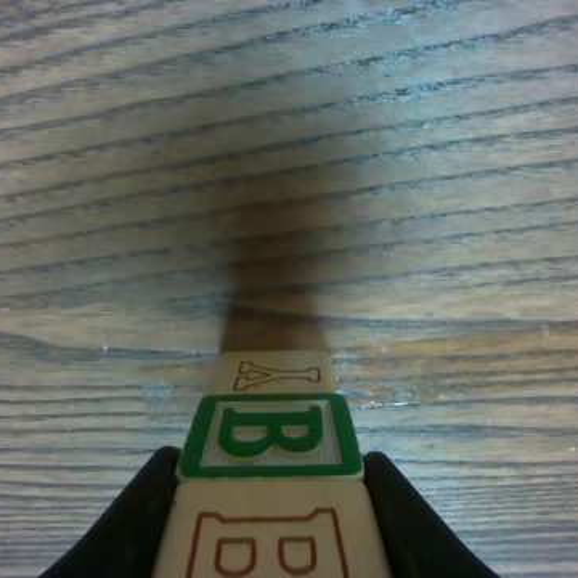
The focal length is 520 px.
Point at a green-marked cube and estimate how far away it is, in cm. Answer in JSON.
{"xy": [280, 434], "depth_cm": 9.3}
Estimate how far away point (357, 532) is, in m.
0.072
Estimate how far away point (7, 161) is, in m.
0.129
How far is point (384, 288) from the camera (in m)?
0.134
